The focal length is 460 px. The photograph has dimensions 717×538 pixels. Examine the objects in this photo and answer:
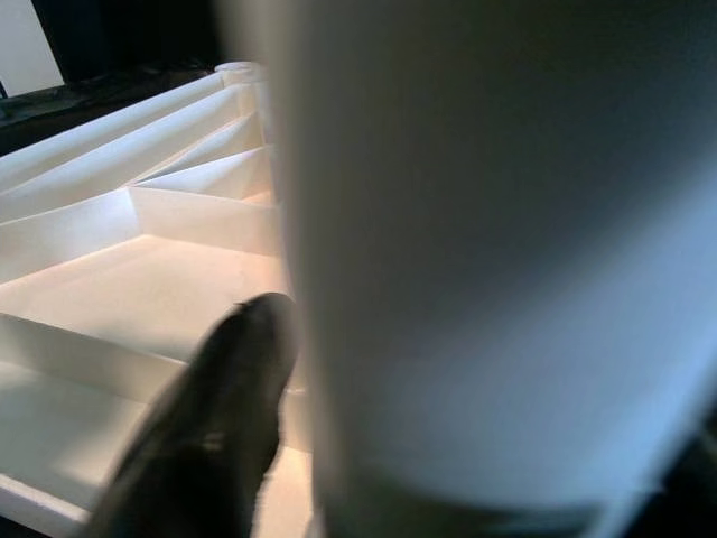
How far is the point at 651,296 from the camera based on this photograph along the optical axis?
0.189 ft

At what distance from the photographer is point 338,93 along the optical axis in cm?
5.5

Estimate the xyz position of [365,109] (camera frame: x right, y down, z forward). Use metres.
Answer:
(0.001, -0.019, 0.055)

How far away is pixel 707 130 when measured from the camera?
0.045 m

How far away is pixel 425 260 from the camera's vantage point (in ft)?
0.198

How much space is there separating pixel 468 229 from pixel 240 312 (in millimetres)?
50

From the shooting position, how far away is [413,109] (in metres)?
0.054

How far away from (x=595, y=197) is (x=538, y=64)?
0.017 meters

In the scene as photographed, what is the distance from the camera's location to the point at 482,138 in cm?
5.3

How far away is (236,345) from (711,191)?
0.068 meters

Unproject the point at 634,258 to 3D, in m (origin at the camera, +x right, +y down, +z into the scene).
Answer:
(0.034, -0.001, 0.056)

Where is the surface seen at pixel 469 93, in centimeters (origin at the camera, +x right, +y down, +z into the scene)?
(1.3, -1.9, 5.1)

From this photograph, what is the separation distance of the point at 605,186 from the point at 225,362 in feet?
0.192

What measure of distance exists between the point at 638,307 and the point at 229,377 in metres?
0.059

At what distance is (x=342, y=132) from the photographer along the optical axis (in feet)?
0.188

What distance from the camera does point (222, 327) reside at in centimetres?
8.2

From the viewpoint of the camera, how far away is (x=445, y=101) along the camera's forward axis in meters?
0.052

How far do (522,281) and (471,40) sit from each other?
29mm
